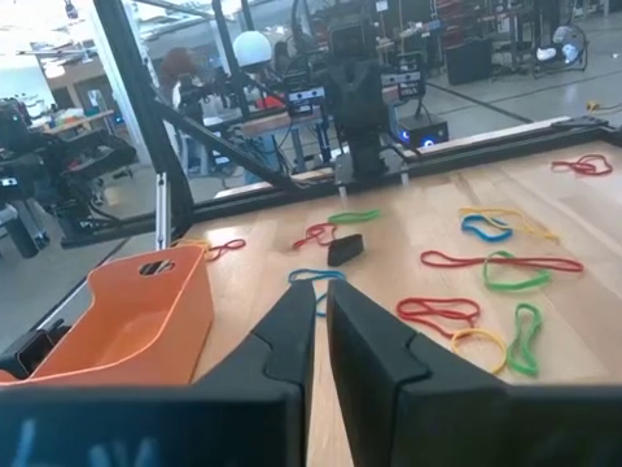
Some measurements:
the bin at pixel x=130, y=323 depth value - 0.488 m
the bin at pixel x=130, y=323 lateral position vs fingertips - Left 0.188 m
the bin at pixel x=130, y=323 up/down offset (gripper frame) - Down 0.211 m
